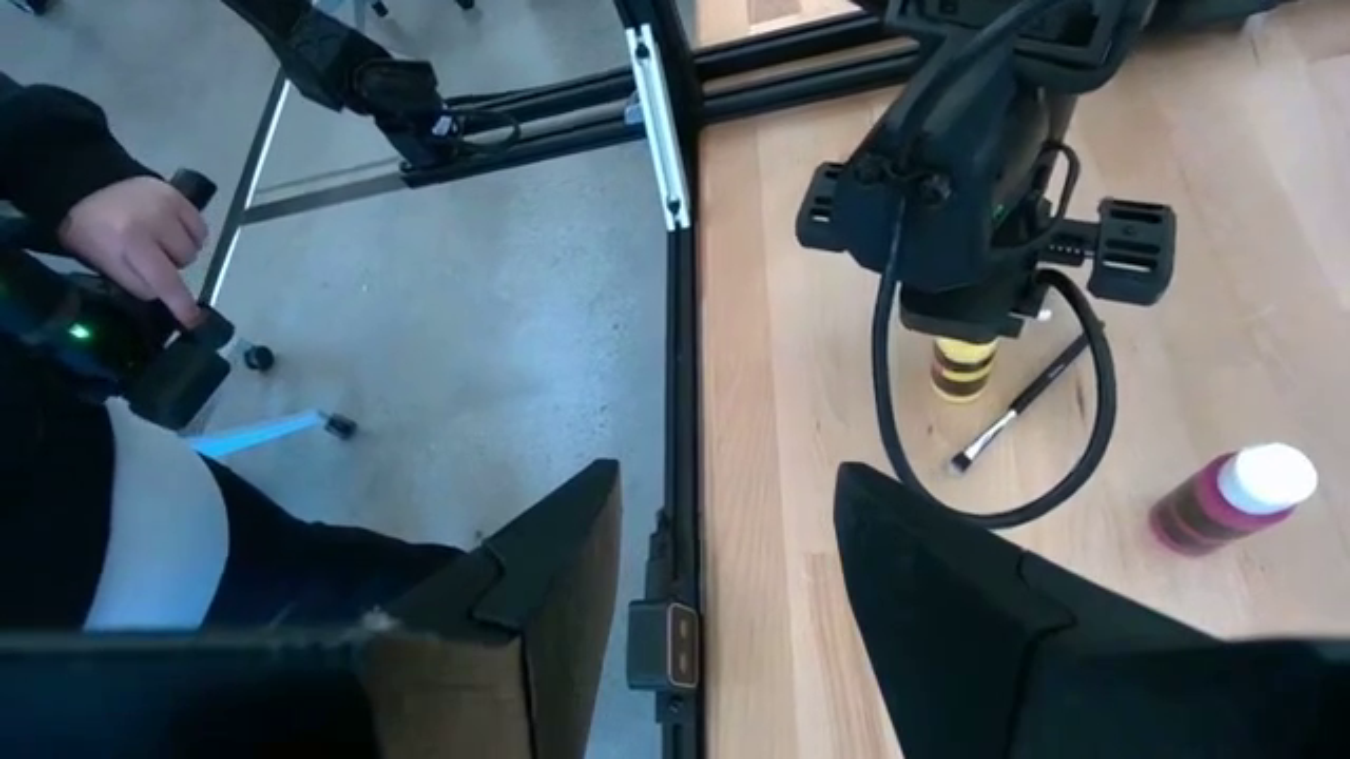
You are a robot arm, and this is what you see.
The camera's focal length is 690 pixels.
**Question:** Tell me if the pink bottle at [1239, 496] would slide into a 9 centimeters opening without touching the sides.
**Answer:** Yes.

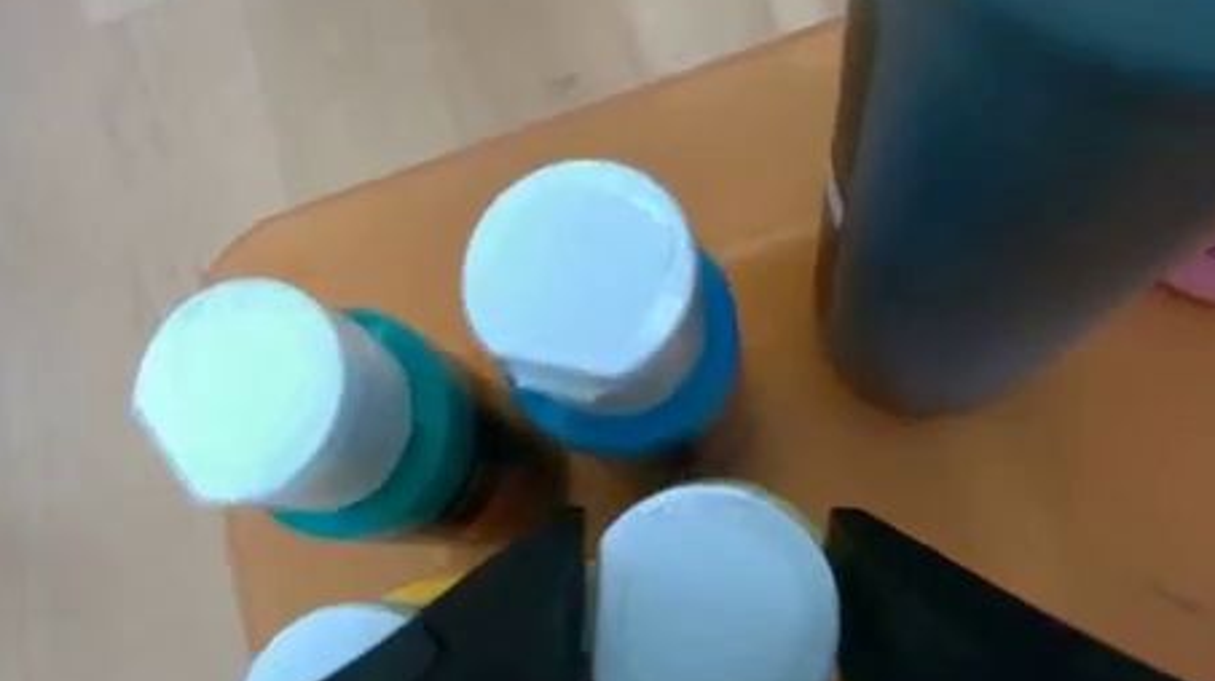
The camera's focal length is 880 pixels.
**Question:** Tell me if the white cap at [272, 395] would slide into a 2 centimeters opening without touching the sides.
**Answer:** No.

